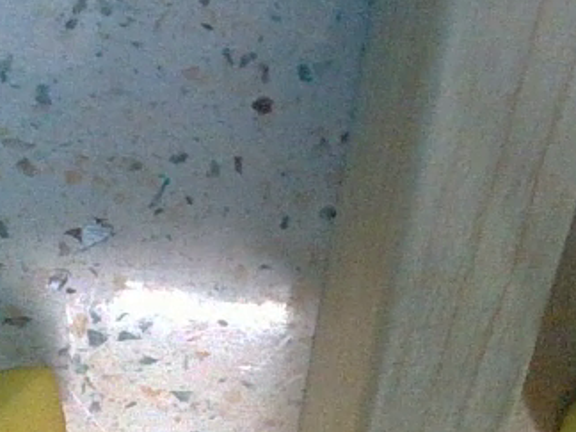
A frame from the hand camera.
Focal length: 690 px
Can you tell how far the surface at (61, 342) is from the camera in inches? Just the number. 3.8
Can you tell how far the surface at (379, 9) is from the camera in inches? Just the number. 3.1
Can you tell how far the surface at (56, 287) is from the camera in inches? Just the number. 3.7
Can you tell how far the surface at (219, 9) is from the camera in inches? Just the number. 3.2
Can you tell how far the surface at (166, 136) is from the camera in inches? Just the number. 3.4
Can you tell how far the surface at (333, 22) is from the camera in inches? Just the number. 3.2
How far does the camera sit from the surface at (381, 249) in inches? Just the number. 2.9
